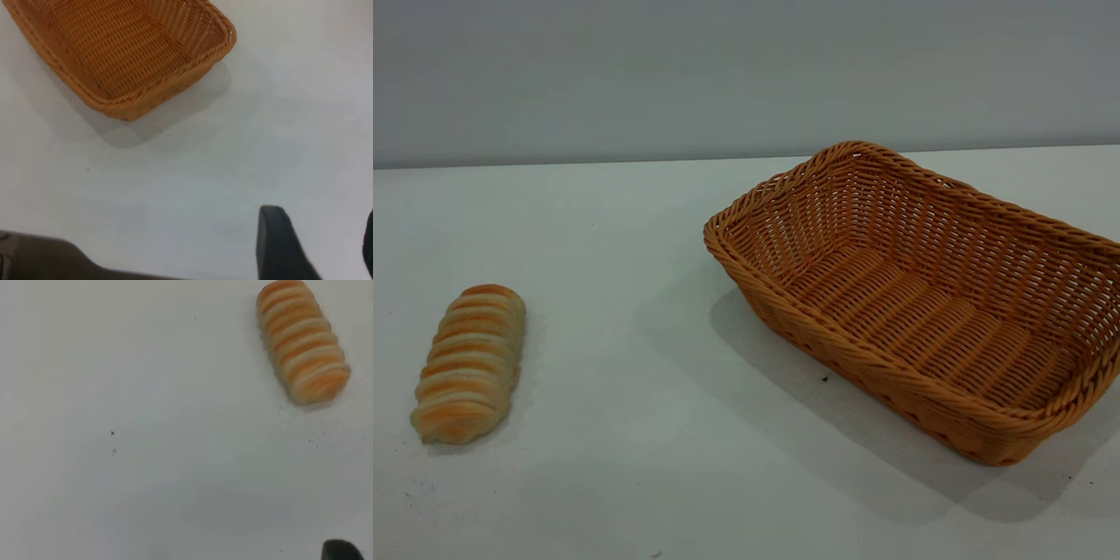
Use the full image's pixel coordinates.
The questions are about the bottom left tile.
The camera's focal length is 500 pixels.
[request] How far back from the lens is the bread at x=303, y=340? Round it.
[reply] ~0.47 m.
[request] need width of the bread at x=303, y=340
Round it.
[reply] ~0.06 m.
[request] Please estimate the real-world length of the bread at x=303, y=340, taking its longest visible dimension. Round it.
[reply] ~0.13 m.
